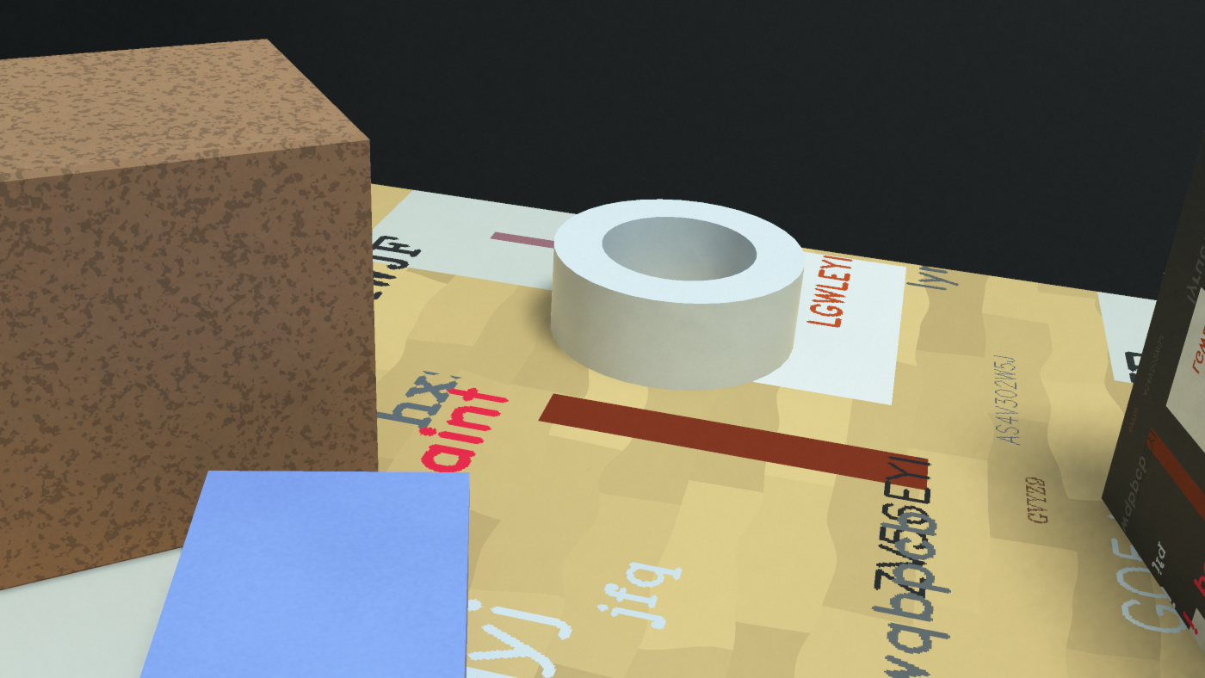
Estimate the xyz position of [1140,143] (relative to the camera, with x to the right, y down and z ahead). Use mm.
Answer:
(203, -74, 506)

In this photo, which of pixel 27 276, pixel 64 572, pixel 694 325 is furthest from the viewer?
pixel 694 325

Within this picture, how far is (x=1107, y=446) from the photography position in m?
0.25

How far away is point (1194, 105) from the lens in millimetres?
496

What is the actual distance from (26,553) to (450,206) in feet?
0.53

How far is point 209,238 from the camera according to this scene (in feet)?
0.62

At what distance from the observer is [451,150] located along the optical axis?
576 mm

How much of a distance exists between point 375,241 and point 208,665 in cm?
17.4

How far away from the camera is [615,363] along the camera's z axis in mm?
264

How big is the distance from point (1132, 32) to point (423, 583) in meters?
0.41

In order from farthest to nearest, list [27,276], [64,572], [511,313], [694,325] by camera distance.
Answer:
[511,313] → [694,325] → [64,572] → [27,276]

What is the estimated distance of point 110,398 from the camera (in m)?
0.19

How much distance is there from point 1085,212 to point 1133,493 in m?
0.32

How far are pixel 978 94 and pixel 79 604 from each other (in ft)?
1.33

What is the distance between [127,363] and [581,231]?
113 mm

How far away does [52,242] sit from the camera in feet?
0.59

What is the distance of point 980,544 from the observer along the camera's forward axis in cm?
22.3

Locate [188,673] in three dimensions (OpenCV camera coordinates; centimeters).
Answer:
(-4.7, 3.8, 15.3)

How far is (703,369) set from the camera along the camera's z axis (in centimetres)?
26.1

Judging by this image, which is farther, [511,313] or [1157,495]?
[511,313]

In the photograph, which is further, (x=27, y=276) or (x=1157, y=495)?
(x=1157, y=495)

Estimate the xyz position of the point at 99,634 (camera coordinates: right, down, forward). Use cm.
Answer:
(-7.2, 4.2, 19.2)
